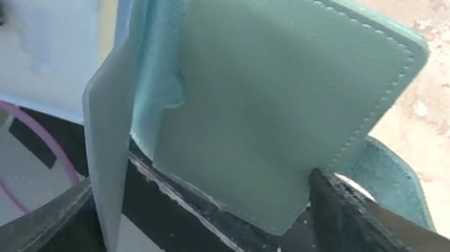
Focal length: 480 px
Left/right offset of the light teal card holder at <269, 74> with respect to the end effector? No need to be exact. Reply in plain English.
Maybe 16 mm to the right.
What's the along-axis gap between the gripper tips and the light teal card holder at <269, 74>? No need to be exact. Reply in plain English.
Roughly 10 mm ahead of the tips.
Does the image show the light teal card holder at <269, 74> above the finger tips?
Yes.
